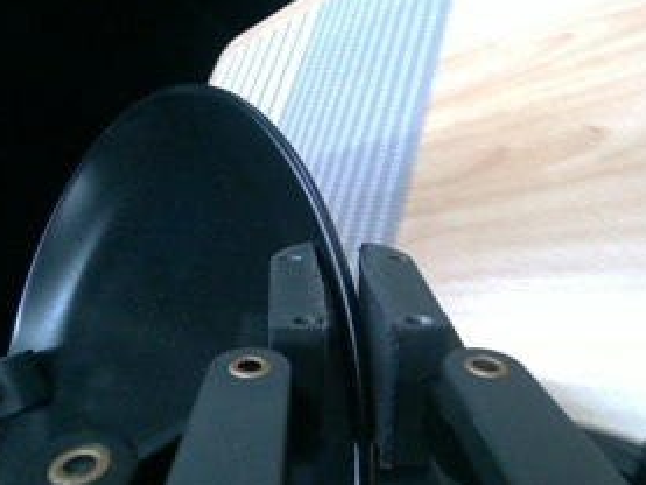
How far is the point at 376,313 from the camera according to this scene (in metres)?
0.084

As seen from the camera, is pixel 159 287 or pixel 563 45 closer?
pixel 159 287

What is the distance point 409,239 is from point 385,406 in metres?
0.194

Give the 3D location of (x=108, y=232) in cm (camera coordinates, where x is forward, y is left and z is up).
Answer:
(21.5, 9.3, 0.5)

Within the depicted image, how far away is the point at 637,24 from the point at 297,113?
0.236 m

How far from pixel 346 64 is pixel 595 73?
19.7cm

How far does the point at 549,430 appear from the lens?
0.058 metres

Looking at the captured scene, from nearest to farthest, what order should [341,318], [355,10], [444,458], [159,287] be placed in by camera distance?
1. [444,458]
2. [341,318]
3. [159,287]
4. [355,10]

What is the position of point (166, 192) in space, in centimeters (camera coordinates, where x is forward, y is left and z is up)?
(19.2, 6.0, 1.9)

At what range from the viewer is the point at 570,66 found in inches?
9.83

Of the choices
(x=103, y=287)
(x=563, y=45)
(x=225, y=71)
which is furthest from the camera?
(x=225, y=71)

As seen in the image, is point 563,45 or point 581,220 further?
point 563,45

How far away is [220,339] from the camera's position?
6.48 inches

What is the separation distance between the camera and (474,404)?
6.2cm

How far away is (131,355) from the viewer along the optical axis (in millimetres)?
194

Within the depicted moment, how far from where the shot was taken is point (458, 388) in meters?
0.065

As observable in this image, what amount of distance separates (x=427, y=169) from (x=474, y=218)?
0.049 meters

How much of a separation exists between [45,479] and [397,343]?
0.156 ft

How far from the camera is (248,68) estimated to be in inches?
20.52

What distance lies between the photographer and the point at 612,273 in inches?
7.56

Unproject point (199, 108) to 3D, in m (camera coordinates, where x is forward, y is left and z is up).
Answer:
(0.172, 0.042, 0.046)

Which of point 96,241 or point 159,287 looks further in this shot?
point 96,241

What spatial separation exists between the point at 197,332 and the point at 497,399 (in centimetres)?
12.9
